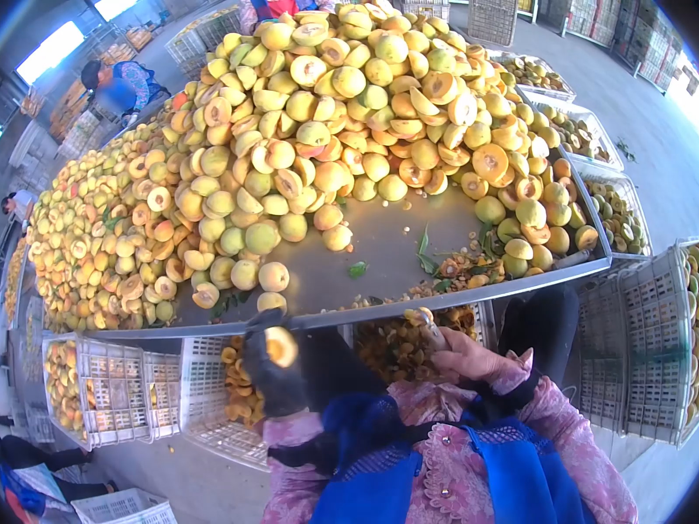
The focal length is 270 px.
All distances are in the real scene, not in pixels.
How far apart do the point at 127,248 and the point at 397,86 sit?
775 mm

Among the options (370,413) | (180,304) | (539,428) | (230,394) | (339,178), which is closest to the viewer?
(539,428)

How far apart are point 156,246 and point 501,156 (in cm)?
82.5

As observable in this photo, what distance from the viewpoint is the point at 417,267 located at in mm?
492

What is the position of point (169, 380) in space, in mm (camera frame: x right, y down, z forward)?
(-676, 443, 771)

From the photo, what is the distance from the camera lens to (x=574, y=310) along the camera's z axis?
1.188 feet

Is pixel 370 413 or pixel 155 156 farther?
pixel 155 156

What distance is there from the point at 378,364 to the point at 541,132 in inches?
28.14

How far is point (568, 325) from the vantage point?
0.354 metres

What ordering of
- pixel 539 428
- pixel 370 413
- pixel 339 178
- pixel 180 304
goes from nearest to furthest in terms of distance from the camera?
pixel 539 428, pixel 370 413, pixel 339 178, pixel 180 304

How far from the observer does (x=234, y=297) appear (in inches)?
21.33

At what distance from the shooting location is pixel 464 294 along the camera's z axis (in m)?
0.412

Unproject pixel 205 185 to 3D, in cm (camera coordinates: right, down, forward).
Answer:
(-30.0, -16.2, 48.8)

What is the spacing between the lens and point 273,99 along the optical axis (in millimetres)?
413

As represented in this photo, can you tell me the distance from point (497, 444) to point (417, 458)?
0.282 ft

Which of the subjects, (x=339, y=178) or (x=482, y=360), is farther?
(x=339, y=178)

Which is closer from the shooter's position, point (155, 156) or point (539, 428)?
point (539, 428)

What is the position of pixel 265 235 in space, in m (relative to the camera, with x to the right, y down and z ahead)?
(-0.168, -0.053, 0.516)

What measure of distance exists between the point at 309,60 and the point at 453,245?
1.462 ft

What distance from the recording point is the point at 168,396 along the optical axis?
736mm

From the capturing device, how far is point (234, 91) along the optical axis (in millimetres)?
422

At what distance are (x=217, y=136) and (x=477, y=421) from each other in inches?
26.79

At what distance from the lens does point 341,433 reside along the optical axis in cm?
40.4
